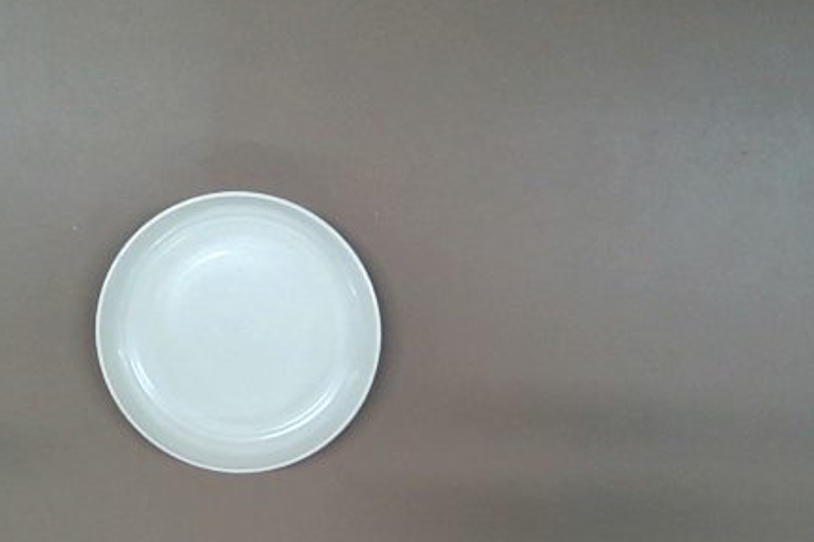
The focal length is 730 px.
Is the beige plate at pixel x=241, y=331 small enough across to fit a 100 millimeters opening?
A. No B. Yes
A
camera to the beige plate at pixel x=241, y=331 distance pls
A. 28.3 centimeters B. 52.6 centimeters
B
